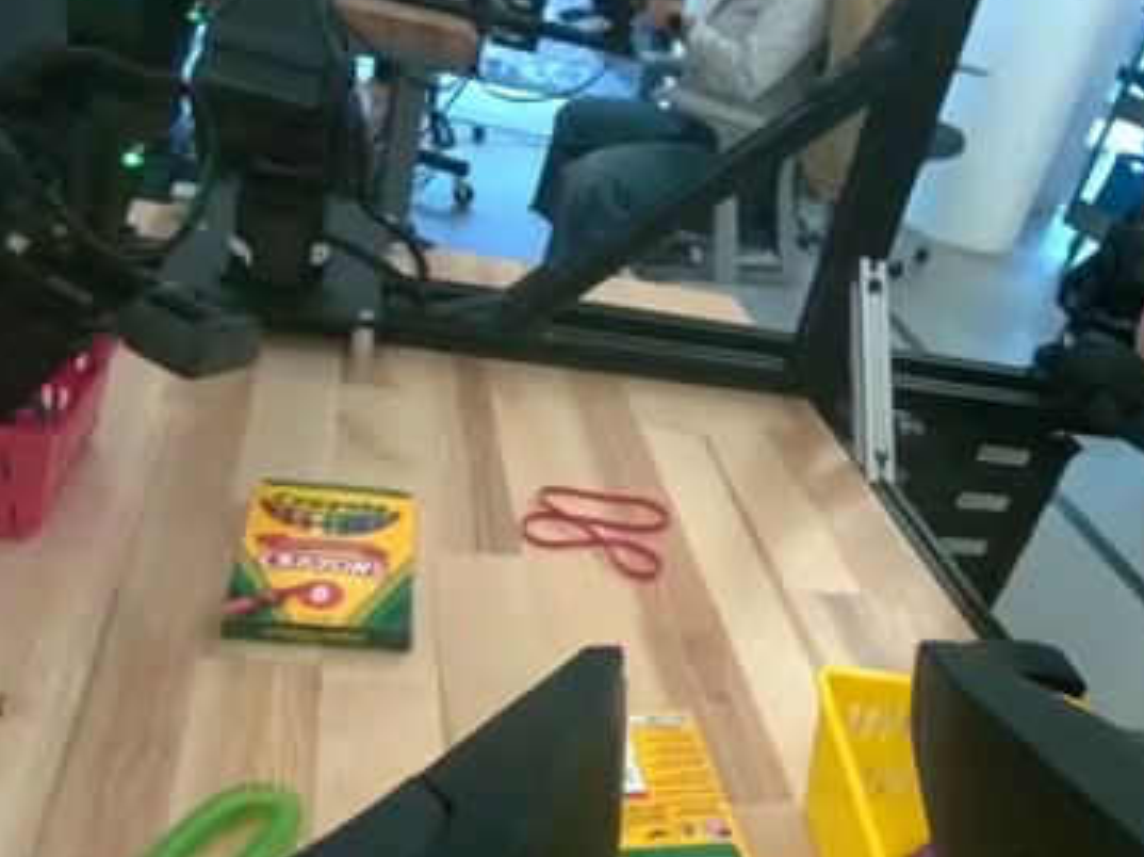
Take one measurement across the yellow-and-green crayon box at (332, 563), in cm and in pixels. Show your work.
Real size ≈ 7.0 cm
Opposite edges: (238, 558), (413, 569)
Apparent size = √((413 − 238)² + (569 − 558)²) = 175 px
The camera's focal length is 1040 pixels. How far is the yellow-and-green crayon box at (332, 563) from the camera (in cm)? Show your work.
Depth = focal length × real size / apparent size = 1040 × 7.0 / 175 = 41.6 cm
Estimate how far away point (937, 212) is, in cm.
416.2
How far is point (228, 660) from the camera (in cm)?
38.8
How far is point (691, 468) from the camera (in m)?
0.609
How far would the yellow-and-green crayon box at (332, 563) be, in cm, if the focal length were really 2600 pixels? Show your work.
Depth = focal length × real size / apparent size = 2600 × 7.0 / 175 = 104.0 cm
